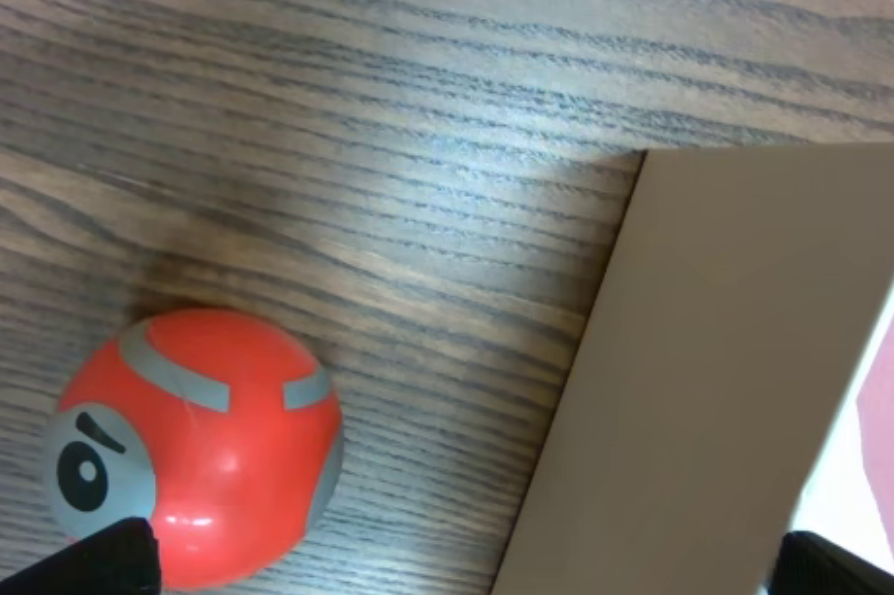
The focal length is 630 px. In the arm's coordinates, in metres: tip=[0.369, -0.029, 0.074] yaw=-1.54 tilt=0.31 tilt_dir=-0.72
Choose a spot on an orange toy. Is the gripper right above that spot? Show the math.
Orange toy: pixel (191, 442)
Spot straight below the gripper: (401, 382)
Gap right in the picture ≈ -0.043 m
Gap up in the picture ≈ 0.009 m, ignoring height (the point only appears below the landing spot because of the viewpoint)
Picture right, in the arm's axes = (cos(yaw), sin(yaw)) = (cos(-1.54), sin(-1.54)) = (0.031, -1.000)
Picture up, in the arm's axes = (-sin(yaw), cos(yaw)) = (1.000, 0.031)
Move = gap right × picture right + gap up × picture up = -0.043 × (0.031, -1.000) + 0.009 × (1.000, 0.031) = (0.008, 0.043) m
New position = tip + move = (0.369, -0.029) + (0.008, 0.043) = (0.377, 0.014) m
Distance to move = √(0.008² + 0.043²) = 0.044 m
Lined up (within 0.02 m)? 0.044 ≥ 0.02, so no
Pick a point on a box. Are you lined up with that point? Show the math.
Box: pixel (840, 277)
Spot straight below the gripper: (401, 382)
Gap right in the picture ≈ 0.059 m
Gap up in the picture ≈ 0.040 m
Picture right, in the arm's axes = (cos(yaw), sin(yaw)) = (cos(-1.54), sin(-1.54)) = (0.031, -1.000)
Picture up, in the arm's axes = (-sin(yaw), cos(yaw)) = (1.000, 0.031)
Move = gap right × picture right + gap up × picture up = 0.059 × (0.031, -1.000) + 0.040 × (1.000, 0.031) = (0.042, -0.058) m
New position = tip + move = (0.369, -0.029) + (0.042, -0.058) = (0.411, -0.087) m
Distance to move = √(0.042² + (-0.058)²) = 0.072 m
Lined up (within 0.02 m)? 0.072 ≥ 0.02, so no
